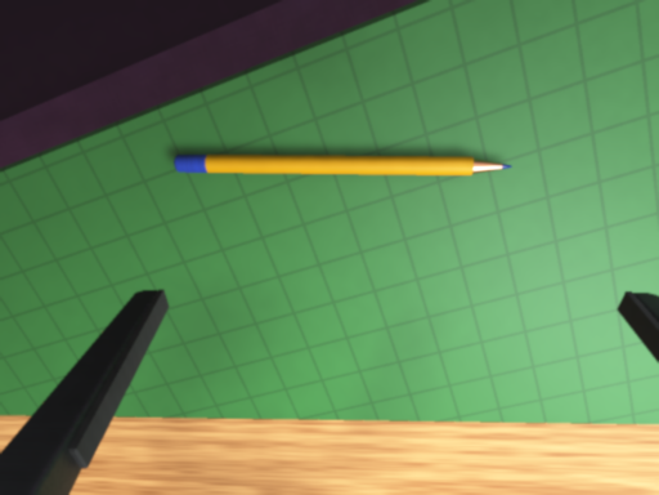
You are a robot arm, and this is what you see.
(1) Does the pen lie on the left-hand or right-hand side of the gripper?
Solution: left
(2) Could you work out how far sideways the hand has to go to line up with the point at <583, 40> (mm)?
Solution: right by 79 mm
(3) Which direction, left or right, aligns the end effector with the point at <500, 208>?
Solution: right
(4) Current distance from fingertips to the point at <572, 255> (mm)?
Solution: 133 mm
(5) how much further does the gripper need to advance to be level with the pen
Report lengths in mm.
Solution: 92 mm
